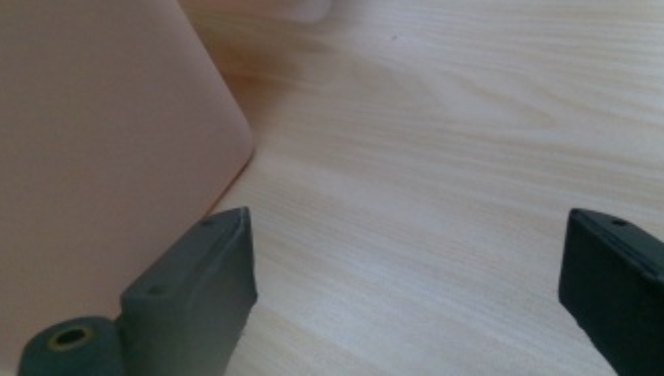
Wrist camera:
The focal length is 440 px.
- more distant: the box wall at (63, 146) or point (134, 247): Point (134, 247)
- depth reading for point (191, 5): 351 mm
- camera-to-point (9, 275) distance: 162 mm
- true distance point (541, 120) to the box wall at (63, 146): 195 mm
